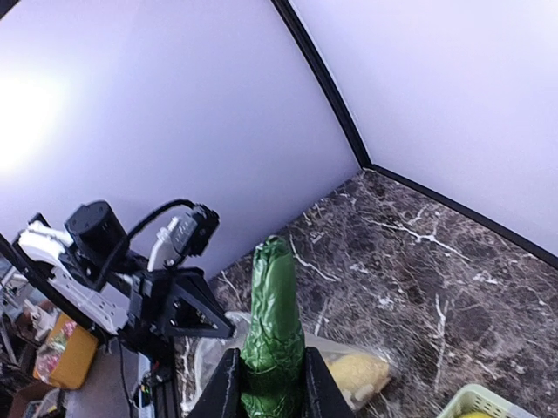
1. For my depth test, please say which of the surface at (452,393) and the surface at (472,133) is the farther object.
The surface at (472,133)
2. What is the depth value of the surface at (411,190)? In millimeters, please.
658mm
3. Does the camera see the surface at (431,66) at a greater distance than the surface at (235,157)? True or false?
False
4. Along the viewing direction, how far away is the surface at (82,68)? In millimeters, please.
564mm
